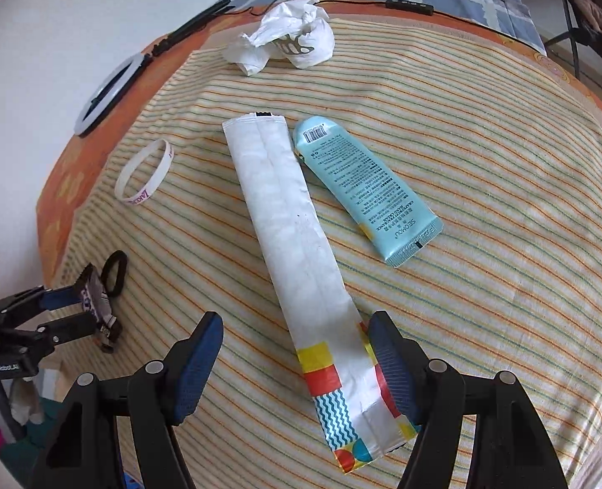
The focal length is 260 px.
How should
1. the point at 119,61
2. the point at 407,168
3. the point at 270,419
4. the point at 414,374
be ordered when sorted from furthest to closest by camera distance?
the point at 119,61
the point at 407,168
the point at 270,419
the point at 414,374

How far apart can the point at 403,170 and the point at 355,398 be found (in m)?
0.12

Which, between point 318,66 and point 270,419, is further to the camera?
point 318,66

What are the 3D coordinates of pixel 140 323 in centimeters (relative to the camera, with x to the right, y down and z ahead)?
(-11.9, 5.8, 15.8)

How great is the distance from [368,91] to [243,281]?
0.16 meters

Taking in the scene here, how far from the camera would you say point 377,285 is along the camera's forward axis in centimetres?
12.3

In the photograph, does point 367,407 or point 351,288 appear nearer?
point 367,407

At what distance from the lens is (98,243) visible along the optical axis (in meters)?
0.20

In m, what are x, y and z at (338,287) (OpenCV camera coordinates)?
(0.018, 0.020, 0.120)

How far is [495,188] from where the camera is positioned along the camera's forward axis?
0.12m

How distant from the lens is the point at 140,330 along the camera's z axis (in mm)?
156

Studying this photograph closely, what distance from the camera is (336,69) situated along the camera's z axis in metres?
0.18

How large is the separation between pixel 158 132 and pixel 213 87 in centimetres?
7.4

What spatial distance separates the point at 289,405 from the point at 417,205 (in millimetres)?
122

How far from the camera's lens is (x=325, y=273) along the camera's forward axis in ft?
0.40

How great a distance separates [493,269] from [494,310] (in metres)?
0.02

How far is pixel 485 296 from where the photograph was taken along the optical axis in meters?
0.10

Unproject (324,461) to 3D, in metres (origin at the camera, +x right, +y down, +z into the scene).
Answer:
(0.013, 0.113, 0.100)

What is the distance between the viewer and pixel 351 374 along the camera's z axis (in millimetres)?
104

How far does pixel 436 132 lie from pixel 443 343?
12.4 cm

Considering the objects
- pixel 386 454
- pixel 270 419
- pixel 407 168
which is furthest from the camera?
pixel 407 168

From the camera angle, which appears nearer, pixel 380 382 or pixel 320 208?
pixel 380 382

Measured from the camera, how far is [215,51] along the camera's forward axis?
26.0cm
